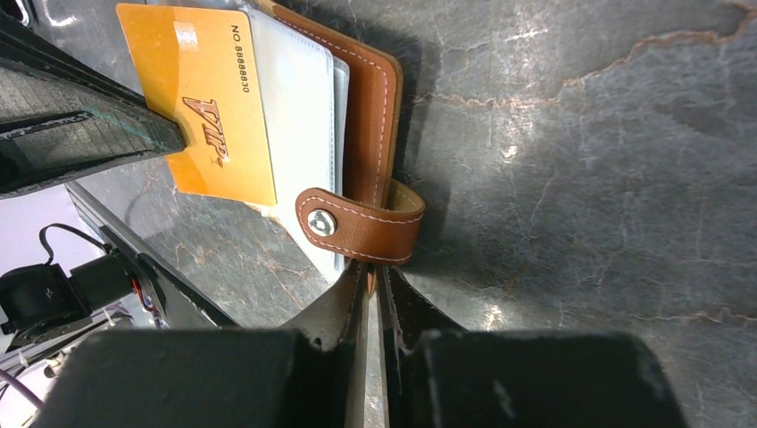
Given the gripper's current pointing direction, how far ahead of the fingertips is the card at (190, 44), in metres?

About 0.053 metres.

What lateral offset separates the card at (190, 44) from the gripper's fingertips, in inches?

Looks like 2.6 inches left.

